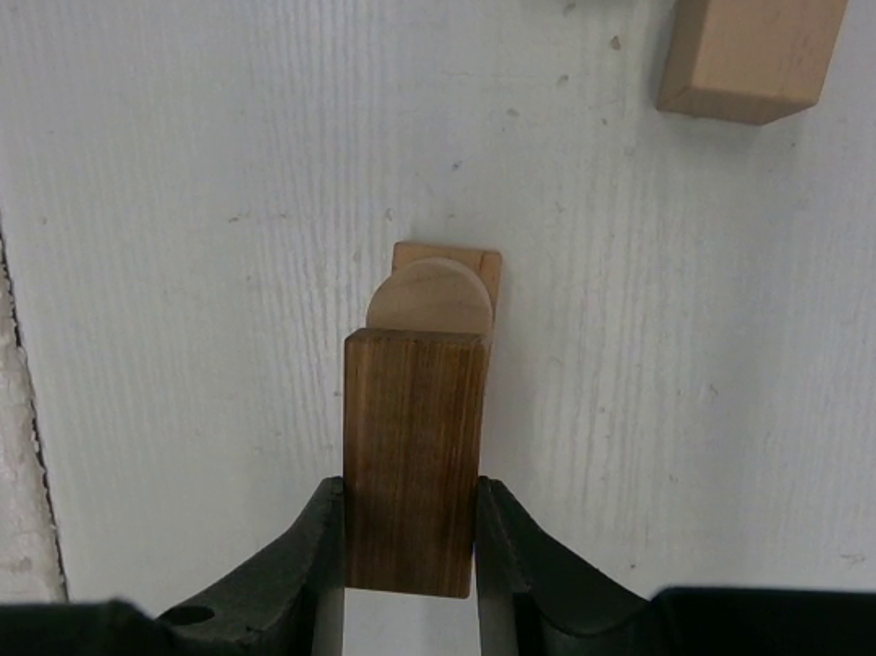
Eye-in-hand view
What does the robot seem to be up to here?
It seems to be stacking or picking up wooden pieces with its gripper.
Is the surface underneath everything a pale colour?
Yes, the surface is a pale whitish grey.
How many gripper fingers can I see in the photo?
There are two gripper fingers.
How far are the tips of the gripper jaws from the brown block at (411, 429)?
around 0.020 m
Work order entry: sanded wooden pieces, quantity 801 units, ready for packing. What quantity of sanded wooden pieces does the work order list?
801 units
